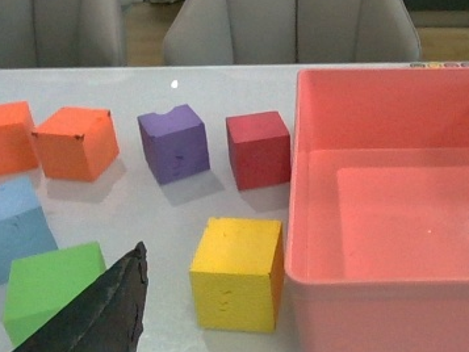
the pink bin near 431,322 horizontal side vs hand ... right
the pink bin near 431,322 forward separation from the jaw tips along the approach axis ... 0.152 metres
